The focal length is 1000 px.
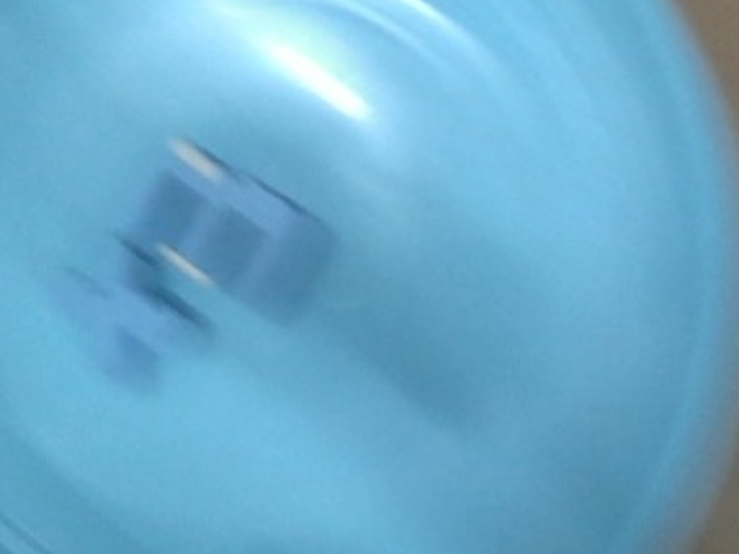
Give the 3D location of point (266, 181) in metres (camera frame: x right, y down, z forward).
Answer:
(-0.021, -0.020, 0.211)

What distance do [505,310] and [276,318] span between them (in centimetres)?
4.9

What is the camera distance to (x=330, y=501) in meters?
0.218

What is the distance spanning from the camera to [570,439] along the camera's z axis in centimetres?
20.5

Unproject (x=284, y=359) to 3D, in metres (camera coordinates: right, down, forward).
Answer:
(-0.018, 0.018, 0.216)

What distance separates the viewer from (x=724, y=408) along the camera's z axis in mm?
211

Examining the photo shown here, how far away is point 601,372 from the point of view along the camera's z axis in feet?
0.661

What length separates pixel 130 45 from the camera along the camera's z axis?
21.0cm

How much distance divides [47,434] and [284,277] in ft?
0.209

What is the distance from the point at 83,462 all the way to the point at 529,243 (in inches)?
4.27

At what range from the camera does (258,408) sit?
0.714 feet

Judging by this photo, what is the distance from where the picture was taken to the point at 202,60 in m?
0.209

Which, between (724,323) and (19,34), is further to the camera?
(19,34)

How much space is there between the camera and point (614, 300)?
199mm

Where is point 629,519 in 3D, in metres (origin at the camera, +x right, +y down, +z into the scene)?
(0.052, 0.048, 0.195)

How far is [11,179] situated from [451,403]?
4.13 inches

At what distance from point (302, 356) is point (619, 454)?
0.069 m

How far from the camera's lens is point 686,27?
0.664 ft

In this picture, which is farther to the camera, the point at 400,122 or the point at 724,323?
the point at 400,122

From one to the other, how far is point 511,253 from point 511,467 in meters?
0.045
